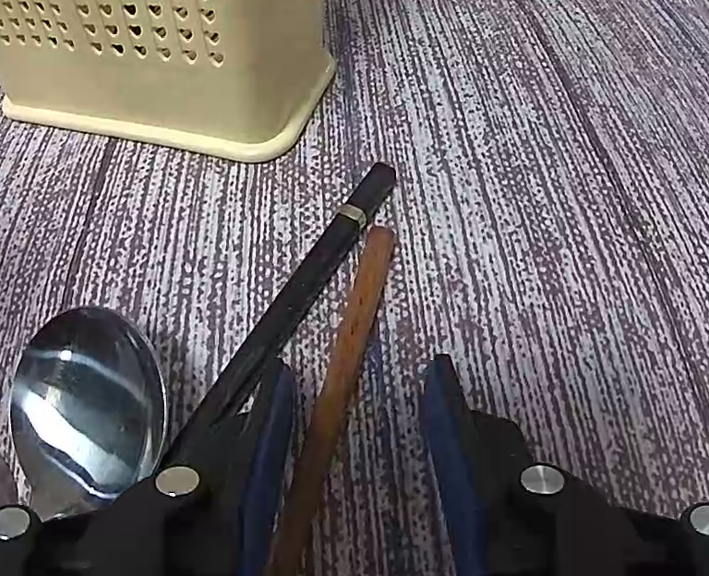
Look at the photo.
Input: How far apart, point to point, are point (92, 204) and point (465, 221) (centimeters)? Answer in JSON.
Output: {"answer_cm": 11.6}
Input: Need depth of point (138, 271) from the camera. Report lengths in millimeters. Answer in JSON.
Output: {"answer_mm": 152}
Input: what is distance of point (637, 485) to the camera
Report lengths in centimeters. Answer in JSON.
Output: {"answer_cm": 11.6}
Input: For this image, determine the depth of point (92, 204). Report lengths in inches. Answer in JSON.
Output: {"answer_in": 6.6}
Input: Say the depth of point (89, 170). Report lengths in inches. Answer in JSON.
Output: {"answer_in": 6.9}
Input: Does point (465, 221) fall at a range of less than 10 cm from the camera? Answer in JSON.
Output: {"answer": false}
